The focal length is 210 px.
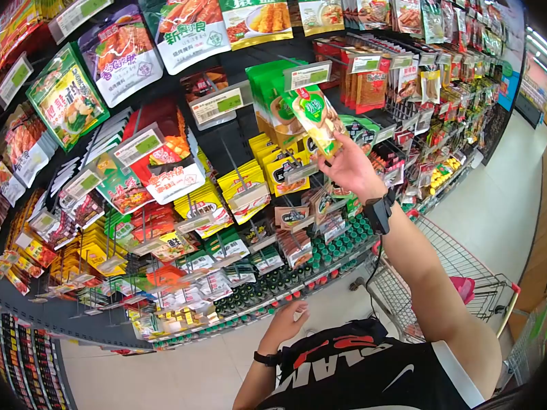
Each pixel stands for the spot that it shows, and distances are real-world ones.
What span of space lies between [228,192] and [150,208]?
248 mm

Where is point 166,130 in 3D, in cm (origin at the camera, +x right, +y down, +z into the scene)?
(-20.3, -14.1, 34.4)

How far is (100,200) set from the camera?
1.503 feet

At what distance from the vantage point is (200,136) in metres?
0.636

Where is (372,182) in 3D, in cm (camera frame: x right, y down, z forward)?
(19.1, -4.2, 37.2)

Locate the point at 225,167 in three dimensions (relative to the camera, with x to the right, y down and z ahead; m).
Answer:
(-0.181, -0.141, 0.774)

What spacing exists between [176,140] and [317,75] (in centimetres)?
29.6

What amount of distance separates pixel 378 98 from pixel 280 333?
2.337ft

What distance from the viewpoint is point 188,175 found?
1.395 feet

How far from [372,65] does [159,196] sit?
55.7 cm

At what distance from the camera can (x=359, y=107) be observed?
548 mm

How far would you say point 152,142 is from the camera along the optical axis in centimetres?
28.9

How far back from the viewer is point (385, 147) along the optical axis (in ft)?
2.801

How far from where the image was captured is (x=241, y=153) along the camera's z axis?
803 millimetres

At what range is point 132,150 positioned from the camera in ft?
0.919

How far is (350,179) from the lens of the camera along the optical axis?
1.275 feet
